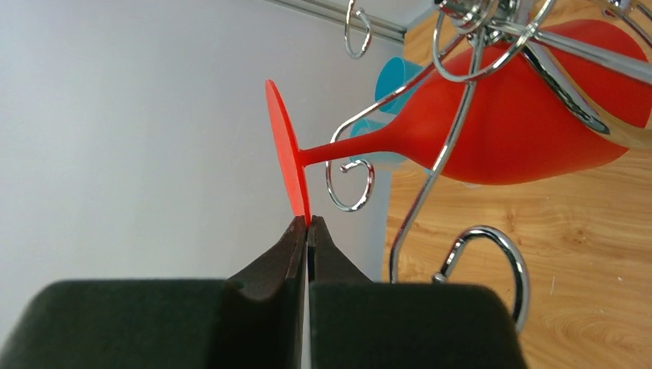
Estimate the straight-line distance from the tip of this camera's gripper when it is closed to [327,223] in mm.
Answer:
623

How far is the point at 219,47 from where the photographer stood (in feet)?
2.253

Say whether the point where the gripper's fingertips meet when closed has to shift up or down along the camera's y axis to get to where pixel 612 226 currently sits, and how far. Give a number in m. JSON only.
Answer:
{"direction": "down", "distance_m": 0.027}

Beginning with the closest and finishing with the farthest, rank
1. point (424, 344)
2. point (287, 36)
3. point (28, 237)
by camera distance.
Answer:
point (424, 344) < point (28, 237) < point (287, 36)

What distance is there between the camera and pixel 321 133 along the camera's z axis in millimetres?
767

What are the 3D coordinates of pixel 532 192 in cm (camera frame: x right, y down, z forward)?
(27.7, 1.3, 43.5)

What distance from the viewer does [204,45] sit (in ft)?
2.217

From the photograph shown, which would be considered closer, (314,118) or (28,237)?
(28,237)

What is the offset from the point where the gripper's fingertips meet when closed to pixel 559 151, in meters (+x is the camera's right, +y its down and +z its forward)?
(0.117, -0.034, 0.004)

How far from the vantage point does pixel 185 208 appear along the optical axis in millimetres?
659

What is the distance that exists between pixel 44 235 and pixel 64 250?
0.041 m

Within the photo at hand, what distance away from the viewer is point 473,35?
14.0 centimetres

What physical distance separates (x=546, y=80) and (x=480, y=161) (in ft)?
0.140

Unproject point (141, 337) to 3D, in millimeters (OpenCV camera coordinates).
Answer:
(-17, 14, 30)

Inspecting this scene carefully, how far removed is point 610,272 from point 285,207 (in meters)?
0.549

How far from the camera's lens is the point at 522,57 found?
0.144 metres

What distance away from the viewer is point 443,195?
59.4 cm

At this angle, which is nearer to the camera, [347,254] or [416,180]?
[416,180]

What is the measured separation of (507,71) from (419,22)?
0.698 metres

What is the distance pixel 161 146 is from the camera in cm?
64.5

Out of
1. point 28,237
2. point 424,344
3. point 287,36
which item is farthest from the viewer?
point 287,36

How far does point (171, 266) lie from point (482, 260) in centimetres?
56.2

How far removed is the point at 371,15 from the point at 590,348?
743 millimetres

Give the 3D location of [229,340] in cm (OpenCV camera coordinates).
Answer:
(-1.1, 1.8, 3.7)

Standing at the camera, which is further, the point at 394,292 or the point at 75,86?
the point at 75,86

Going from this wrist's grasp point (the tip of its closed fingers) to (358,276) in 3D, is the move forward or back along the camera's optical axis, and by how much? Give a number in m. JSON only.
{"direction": "back", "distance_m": 0.067}

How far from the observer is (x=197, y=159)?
668 mm
